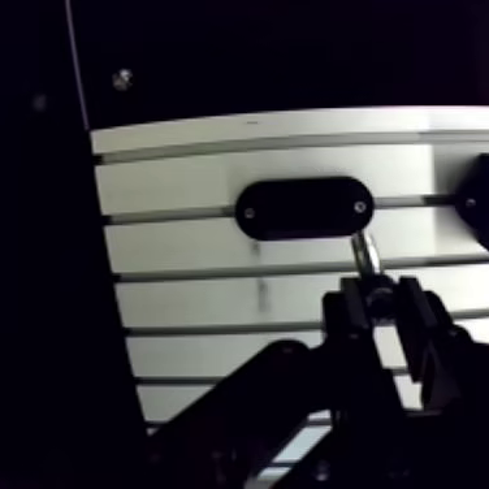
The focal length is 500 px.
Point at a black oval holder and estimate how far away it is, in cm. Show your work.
Location: (303, 208)
Edge pixels: (233, 212), (374, 204)
Apparent size = sqrt((374 - 233)**2 + (212 - 204)**2) = 141 px
Real size ~ 10.6 cm
Distance from the camera = focal length * real size / apparent size = 500 * 10.6 / 141 = 37.6 cm
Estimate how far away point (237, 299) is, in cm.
40.4
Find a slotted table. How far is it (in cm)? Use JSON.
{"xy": [199, 299], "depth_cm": 40.5}
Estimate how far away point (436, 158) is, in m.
0.370
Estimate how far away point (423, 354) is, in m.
0.142
